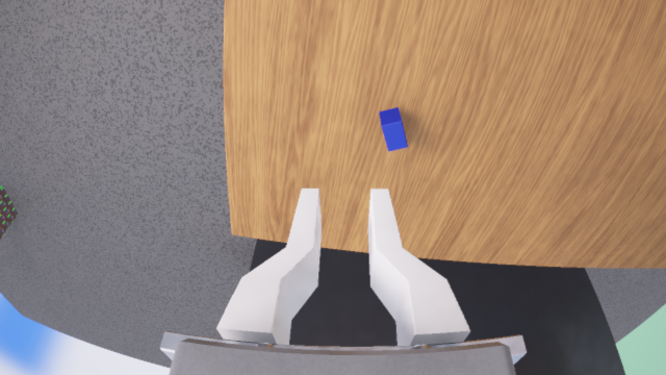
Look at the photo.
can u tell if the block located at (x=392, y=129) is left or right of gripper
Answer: Right
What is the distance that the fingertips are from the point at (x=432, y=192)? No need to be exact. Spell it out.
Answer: Twelve inches
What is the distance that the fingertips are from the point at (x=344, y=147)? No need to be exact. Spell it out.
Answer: Ten inches
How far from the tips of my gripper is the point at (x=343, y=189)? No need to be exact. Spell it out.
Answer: Eleven inches
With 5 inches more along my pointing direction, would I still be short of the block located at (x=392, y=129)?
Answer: Yes
